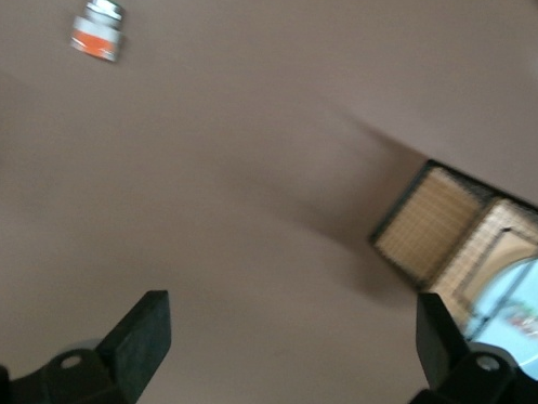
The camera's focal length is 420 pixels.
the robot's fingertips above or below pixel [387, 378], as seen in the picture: above
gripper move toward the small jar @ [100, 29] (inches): 9 left, then 7 up, then 12 forward
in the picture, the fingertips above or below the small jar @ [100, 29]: below
